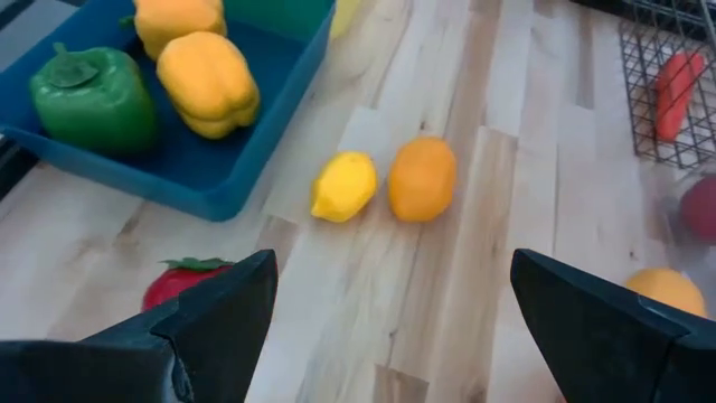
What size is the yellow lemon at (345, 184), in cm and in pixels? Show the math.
Physical size ≈ 6.5 cm
Edge pixels: (319, 217), (368, 155)
Size in the image = √((368 - 319)² + (217 - 155)²) = 79 px
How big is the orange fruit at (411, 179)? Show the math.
Physical size ≈ 5.6 cm
Edge pixels: (387, 179), (455, 179)
Size in the image = 455 - 387 = 68 px
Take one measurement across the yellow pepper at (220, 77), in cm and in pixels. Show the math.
Physical size ≈ 6.3 cm
Edge pixels: (174, 101), (246, 65)
Size in the image = √((246 - 174)² + (101 - 65)²) = 80 px
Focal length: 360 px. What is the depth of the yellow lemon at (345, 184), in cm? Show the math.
Depth = focal length · physical size / size in the image = 360 · 6.5 / 79 = 29.6 cm
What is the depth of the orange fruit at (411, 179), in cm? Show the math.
Depth = focal length · physical size / size in the image = 360 · 5.6 / 68 = 29.6 cm
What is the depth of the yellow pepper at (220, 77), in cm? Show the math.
Depth = focal length · physical size / size in the image = 360 · 6.3 / 80 = 28.4 cm
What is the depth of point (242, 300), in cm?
8.3
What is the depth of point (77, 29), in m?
0.296
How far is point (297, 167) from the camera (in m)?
0.333
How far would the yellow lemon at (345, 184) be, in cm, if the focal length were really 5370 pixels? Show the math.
Depth = focal length · physical size / size in the image = 5370 · 6.5 / 79 = 441.8 cm
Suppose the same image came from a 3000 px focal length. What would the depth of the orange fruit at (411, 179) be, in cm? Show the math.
Depth = focal length · physical size / size in the image = 3000 · 5.6 / 68 = 247.1 cm
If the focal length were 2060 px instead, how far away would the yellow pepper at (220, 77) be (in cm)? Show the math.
Depth = focal length · physical size / size in the image = 2060 · 6.3 / 80 = 162.2 cm
